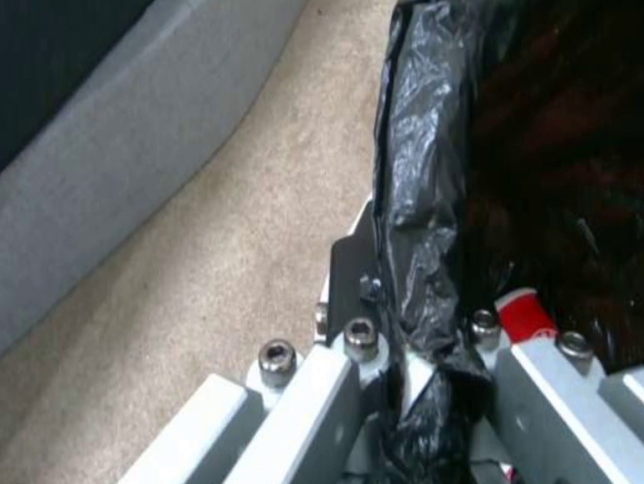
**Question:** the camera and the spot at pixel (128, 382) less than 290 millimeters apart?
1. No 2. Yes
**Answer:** 1

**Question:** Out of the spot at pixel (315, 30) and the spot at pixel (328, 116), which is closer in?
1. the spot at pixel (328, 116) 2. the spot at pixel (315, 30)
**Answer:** 1

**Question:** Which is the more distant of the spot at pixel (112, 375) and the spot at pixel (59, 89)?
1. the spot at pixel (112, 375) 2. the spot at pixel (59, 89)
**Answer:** 1

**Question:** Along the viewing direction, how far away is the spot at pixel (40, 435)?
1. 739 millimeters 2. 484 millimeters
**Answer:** 2

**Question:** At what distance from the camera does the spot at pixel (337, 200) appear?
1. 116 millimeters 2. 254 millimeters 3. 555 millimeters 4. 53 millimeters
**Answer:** 3

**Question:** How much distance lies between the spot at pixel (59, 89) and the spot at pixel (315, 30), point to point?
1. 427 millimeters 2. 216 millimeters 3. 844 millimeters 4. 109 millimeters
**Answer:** 1

